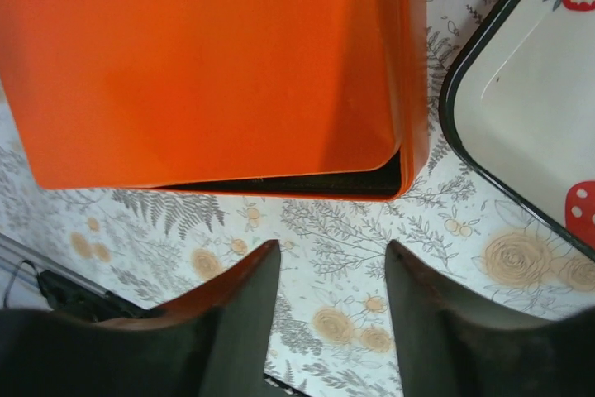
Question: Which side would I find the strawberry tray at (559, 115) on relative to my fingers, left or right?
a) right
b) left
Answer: a

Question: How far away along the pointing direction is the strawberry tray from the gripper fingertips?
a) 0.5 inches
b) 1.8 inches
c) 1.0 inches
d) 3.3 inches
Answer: d

